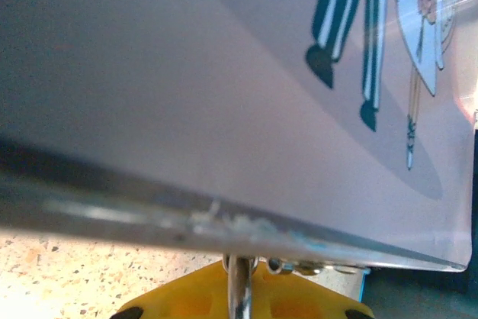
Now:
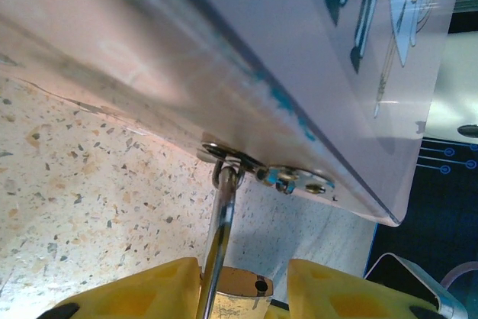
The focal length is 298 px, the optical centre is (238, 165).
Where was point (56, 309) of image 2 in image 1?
on the gripper
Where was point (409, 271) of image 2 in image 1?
moved
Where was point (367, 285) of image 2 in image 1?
on the gripper
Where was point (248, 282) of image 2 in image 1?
moved
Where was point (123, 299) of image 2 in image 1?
on the gripper
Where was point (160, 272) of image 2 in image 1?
on the gripper
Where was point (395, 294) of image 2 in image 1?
on the gripper
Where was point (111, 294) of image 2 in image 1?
on the gripper
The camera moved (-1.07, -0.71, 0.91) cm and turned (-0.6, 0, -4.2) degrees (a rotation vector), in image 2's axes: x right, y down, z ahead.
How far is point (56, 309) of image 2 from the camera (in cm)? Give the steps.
In image 1: it moves with the camera, so can't triangulate
Depth ≈ 6.2 cm
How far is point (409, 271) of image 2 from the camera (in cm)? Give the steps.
In image 1: it moved, so can't triangulate
Depth ≈ 16.0 cm
